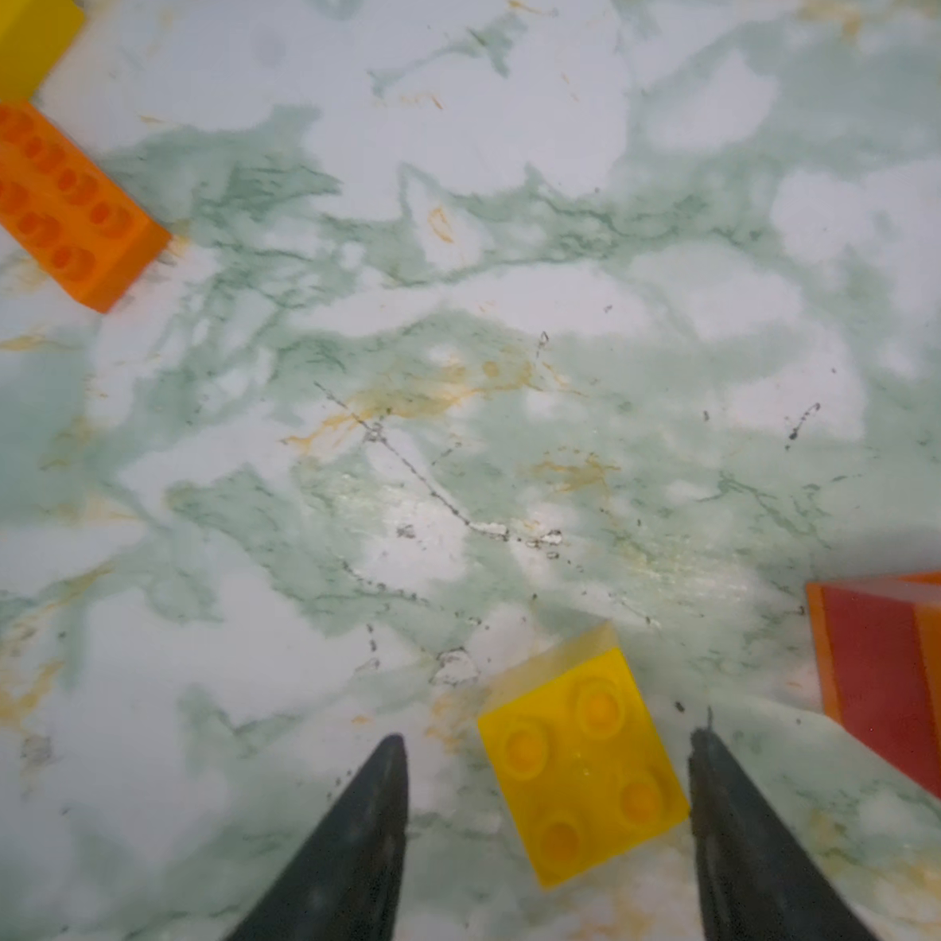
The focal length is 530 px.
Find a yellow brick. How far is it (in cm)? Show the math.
Position in the image: (569, 735)
Opposite edges: (501, 788), (652, 723)
Size in the image = √((652 - 501)² + (788 - 723)²) = 164 px
True size ≈ 3.2 cm
Distance from the camera = focal length · true size / size in the image = 530 · 3.2 / 164 = 10.3 cm
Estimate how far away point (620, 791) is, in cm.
10.3
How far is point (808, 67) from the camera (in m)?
0.162
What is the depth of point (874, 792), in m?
0.134
